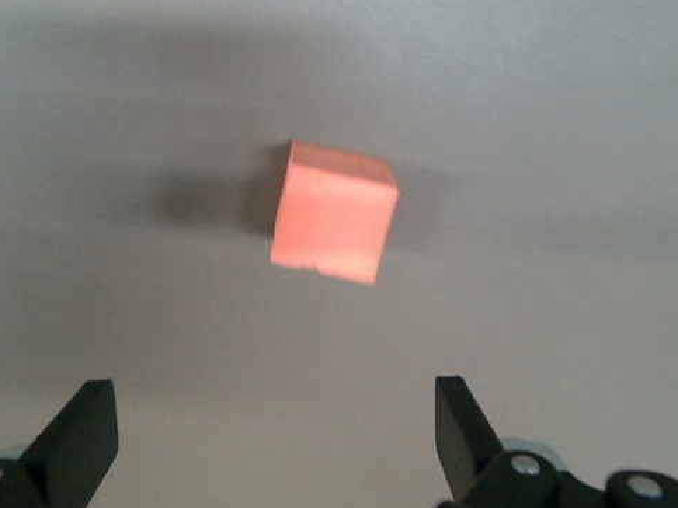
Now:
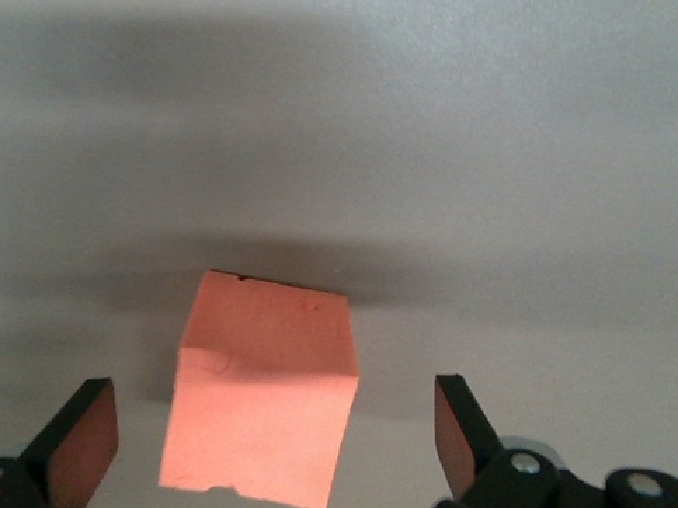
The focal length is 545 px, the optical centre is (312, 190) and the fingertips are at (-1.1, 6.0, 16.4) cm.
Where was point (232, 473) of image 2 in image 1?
[315, 253]
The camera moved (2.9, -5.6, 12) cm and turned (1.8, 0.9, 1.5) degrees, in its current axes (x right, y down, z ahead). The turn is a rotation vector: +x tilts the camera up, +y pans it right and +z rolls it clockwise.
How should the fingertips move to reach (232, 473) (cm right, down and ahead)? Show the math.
Match in image 1: (315, 253)
Lens distortion: small
Without the rotation = (315, 253) rotated by (-1.8, -0.9, -1.5) degrees = (308, 270)
Parallax in y = 270 − 473 = -203 px
Pixels from centre = 270 − 190 = 80 px
Depth = (focal length × move down − pixels from centre × move ahead) ÷ parallax = (545 × (-5.6) − 80 × 12) ÷ (-203) = (-3052 − 960) ÷ (-203) = -4012 ÷ (-203) = 19.8 cm
Right of the camera = (x − centre x) × depth ÷ focal length = (232 − 312) × 19.8 ÷ 545 = -2.9 cm
Down from the camera = (y − centre y) × depth ÷ focal length = (473 − 190) × 19.8 ÷ 545 = 10.3 cm
From the fingertips = (right, down, depth) − fingertips = (-2.9, 10.3, 19.8) − (-1.1, 6.0, 16.4) = (-1.8, 4.3, 3.4) cm
Between the fingers? no
